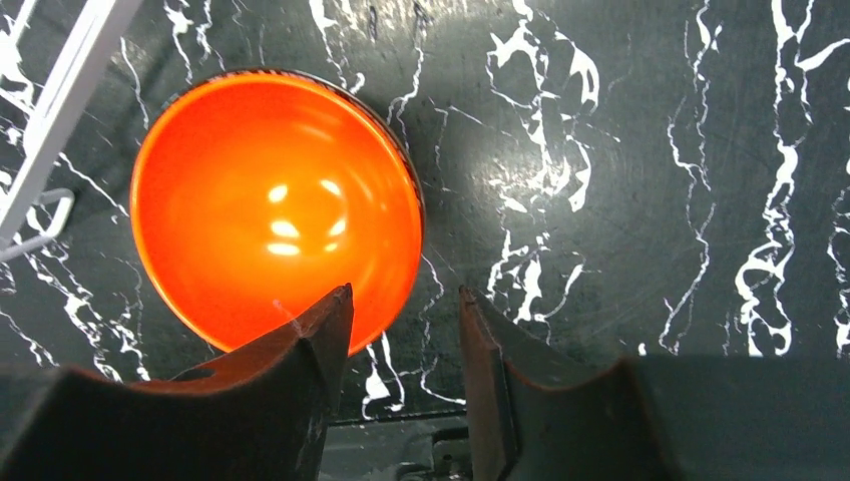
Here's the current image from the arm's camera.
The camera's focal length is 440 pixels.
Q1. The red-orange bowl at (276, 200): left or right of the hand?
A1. Left, judging by the image.

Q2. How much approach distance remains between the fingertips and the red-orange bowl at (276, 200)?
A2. Approx. 5.6 centimetres.

